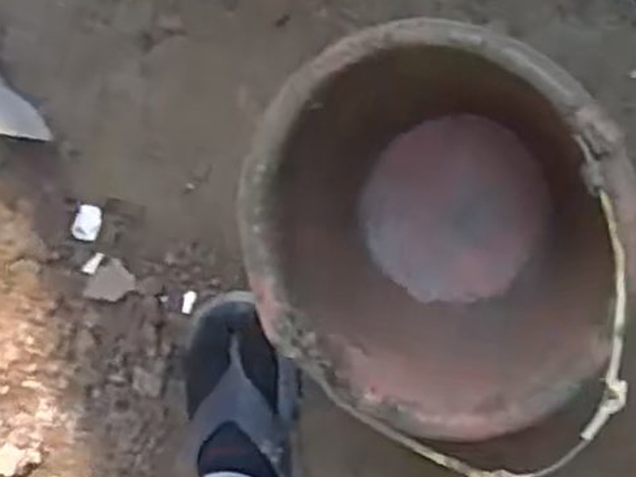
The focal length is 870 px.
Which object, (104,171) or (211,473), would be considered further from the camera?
(104,171)

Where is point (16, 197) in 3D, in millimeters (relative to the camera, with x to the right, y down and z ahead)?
(-303, -42, 944)

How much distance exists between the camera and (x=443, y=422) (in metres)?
0.624

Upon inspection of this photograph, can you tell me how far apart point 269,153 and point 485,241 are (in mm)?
243

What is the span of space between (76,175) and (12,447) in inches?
11.77

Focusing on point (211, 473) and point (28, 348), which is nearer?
point (211, 473)

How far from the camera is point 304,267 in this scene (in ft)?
2.201

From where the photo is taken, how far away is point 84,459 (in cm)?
95.7

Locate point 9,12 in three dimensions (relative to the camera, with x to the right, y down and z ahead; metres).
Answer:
(-0.299, -0.223, 0.914)

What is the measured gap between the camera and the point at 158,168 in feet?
2.879

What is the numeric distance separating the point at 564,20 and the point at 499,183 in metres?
0.160

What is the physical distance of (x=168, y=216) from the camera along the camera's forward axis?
34.64 inches

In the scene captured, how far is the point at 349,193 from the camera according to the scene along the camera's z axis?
2.318 feet

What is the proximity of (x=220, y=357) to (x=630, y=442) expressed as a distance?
0.395 meters

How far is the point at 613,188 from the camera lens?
1.862 ft

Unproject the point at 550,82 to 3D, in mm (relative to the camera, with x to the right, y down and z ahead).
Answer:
(159, -107, 578)

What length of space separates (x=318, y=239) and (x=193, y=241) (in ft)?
0.745

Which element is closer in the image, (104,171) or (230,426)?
(230,426)

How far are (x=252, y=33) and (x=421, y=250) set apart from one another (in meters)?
0.262

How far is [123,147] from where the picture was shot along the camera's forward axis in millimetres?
886

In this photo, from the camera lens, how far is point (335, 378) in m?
0.628
